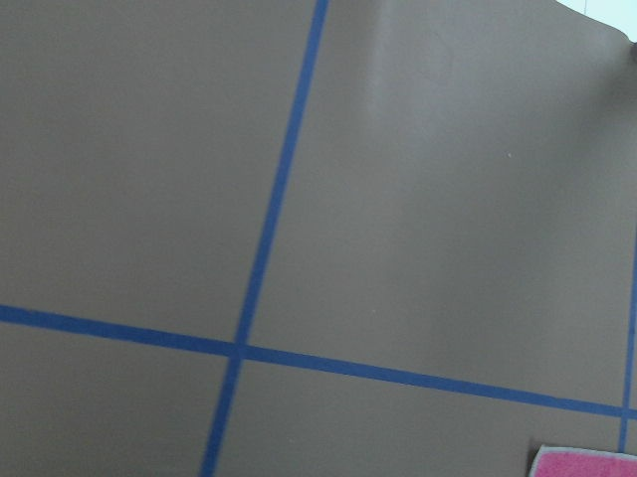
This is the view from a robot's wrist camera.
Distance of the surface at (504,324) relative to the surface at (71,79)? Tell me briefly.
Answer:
Approximately 37.1 centimetres.
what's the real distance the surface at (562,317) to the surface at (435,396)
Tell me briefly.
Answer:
Estimated: 15.4 centimetres.
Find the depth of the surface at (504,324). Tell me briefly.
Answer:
Looks like 39.5 centimetres.
